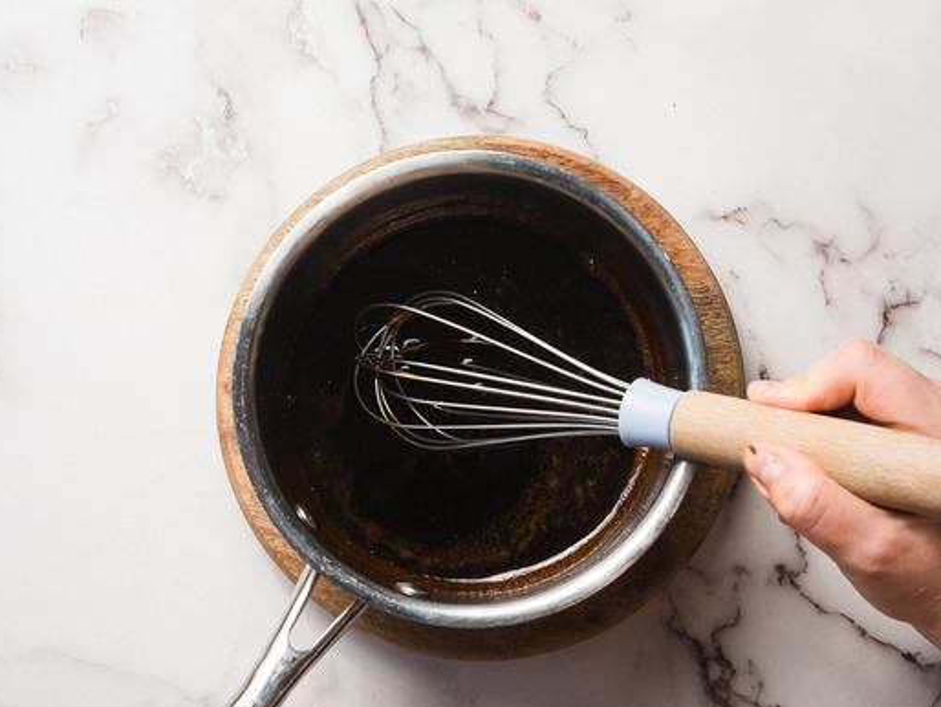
[request] Report the depth value at the wooden board @ <674, 530>. (in mm) A rough figure will do. Reply in plain English.
[reply] That's 526mm.
[request] please estimate depth for the metal pot rim @ <297, 515>
(in mm) A rough figure will do. Reply in plain English.
[reply] 478mm from the camera.
[request] camera to the whisk @ <562, 394> distance pls
(in mm) A rough figure will do. Reply in plain English.
[reply] Roughly 511mm from the viewpoint.
[request] Estimate how far from the lens the surface at <746, 619> is. (in mm) A rough figure will do. Reply in plain English.
[reply] Roughly 559mm from the viewpoint.
